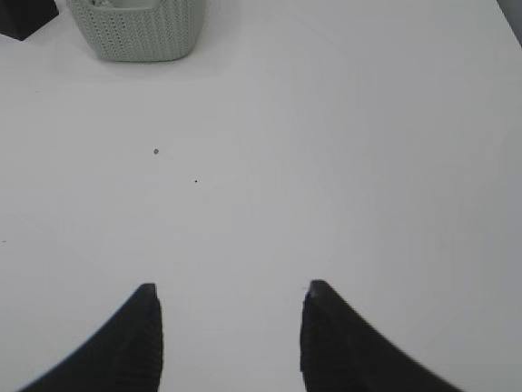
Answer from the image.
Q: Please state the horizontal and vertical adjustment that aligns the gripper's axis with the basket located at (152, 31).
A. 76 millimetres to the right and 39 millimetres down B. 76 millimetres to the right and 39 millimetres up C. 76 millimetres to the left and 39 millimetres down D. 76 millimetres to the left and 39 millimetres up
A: D
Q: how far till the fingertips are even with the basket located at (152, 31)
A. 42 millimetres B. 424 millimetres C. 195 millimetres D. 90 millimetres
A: B
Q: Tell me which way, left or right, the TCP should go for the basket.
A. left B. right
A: A
